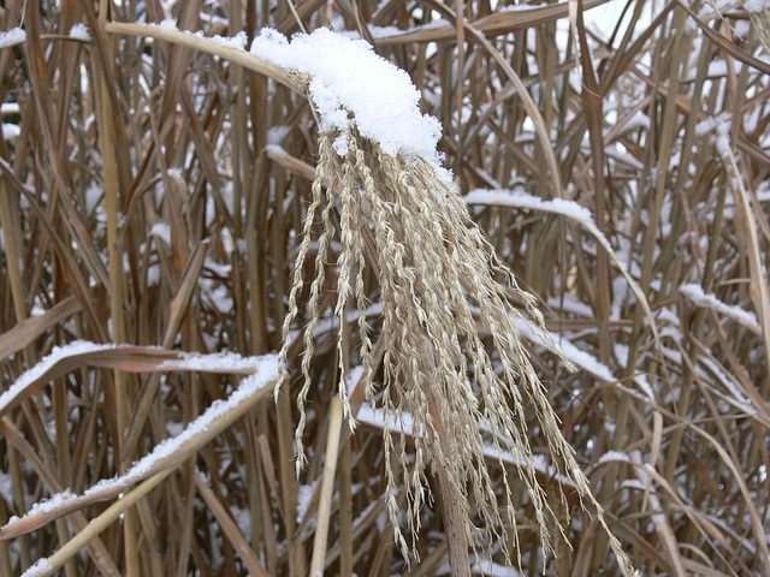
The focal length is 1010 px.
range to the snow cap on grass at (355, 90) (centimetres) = 38.8
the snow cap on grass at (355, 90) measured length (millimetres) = 85
